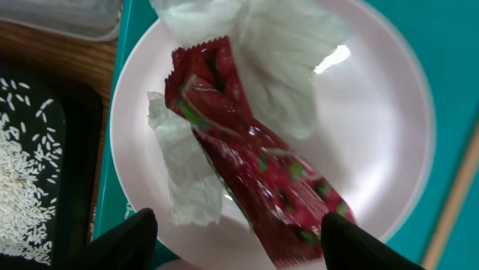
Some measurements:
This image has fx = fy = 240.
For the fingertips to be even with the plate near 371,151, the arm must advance 2.3in.
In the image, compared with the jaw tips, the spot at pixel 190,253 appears lower.
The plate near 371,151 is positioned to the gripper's right.
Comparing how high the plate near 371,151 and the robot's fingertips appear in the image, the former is higher.
